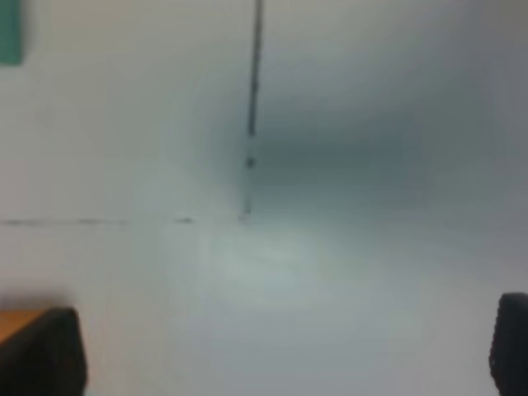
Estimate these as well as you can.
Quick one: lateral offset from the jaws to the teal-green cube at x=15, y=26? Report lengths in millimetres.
104 millimetres left
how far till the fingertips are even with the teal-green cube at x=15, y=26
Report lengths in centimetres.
12.9 centimetres
